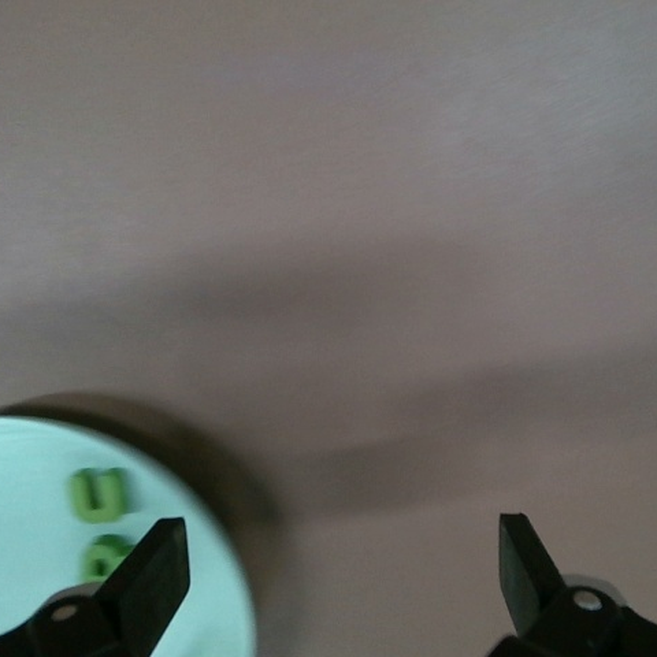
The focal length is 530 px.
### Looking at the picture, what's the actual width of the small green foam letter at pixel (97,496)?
2.3 cm

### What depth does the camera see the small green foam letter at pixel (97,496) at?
23.9 cm

